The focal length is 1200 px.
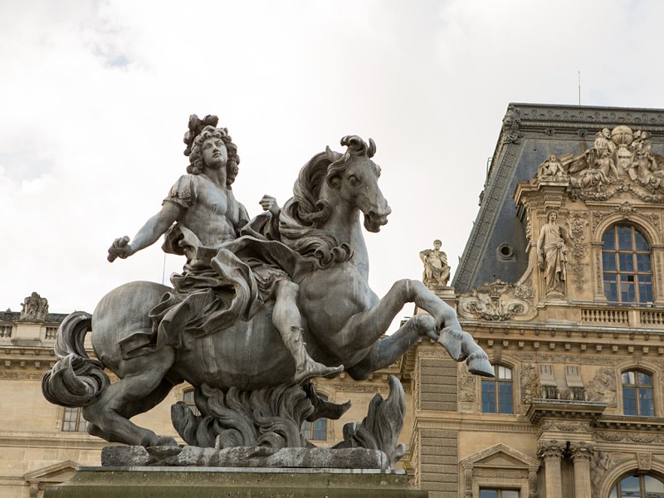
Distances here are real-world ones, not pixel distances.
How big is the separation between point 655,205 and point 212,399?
36.1 meters

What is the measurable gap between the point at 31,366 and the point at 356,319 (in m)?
36.7

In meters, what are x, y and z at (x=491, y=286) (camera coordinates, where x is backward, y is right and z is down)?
(-40.35, 5.37, 1.27)

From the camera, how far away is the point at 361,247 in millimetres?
7240

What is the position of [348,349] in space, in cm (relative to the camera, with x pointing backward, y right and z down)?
(-695, 9, 58)

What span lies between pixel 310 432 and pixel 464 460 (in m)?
5.62

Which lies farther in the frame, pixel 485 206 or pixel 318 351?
pixel 485 206

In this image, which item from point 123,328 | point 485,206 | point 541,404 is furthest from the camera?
point 485,206

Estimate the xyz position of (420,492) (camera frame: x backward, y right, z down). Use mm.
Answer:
(-6210, 458, 1261)

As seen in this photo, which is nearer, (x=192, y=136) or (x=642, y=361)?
(x=192, y=136)

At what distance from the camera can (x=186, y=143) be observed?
7.96 m

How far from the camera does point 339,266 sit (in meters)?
7.08

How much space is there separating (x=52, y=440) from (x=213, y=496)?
119 ft

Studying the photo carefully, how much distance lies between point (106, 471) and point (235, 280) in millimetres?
1296

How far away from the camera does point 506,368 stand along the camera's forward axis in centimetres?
3910

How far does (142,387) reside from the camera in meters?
6.99

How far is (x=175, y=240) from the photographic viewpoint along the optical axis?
7.52 m

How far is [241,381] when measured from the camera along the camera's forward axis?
6969 mm

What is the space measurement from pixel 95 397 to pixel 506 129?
1622 inches

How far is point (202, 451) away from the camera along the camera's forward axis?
663 cm

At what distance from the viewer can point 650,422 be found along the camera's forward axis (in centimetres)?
3819

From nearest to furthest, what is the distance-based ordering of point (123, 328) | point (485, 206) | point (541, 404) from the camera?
point (123, 328) < point (541, 404) < point (485, 206)

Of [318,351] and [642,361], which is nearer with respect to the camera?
[318,351]
